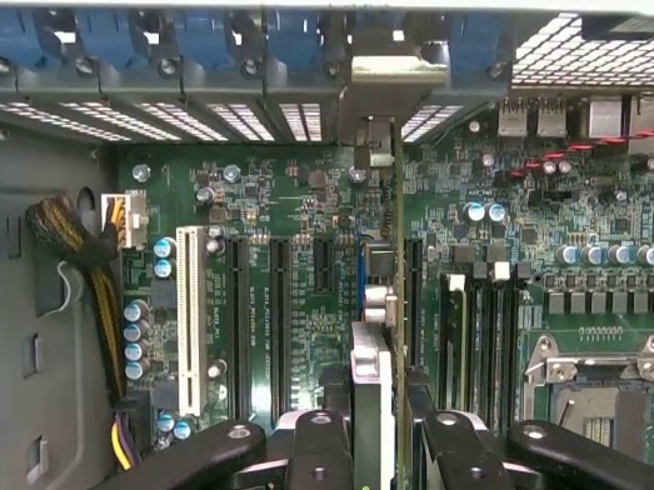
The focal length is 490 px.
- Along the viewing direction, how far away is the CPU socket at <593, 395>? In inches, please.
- ~9 inches
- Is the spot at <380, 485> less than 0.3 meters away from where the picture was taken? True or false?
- true
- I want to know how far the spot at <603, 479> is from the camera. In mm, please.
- ~84 millimeters
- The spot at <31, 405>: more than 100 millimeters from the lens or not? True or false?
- true
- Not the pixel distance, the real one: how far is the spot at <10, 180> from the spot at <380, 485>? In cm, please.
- ~15 centimeters
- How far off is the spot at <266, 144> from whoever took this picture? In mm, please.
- ~231 millimeters
